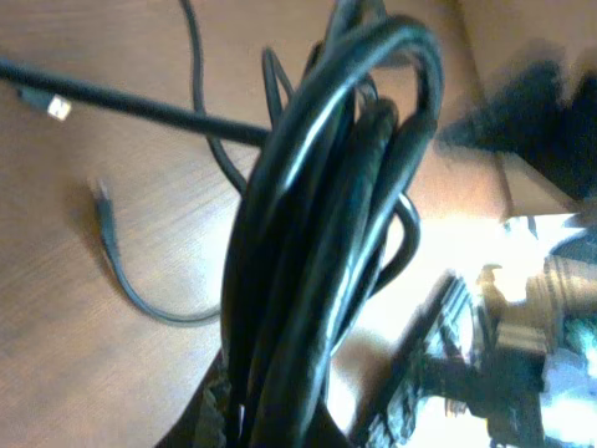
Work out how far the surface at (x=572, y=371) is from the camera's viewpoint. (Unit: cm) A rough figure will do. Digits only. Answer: 44
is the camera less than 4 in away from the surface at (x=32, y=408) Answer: no
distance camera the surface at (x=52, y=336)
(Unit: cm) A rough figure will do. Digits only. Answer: 26
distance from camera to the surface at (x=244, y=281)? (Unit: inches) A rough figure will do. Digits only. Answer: 3
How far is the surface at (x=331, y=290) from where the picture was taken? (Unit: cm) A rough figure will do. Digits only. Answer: 6
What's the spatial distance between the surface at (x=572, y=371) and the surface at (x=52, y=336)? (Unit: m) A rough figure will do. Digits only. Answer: 0.49
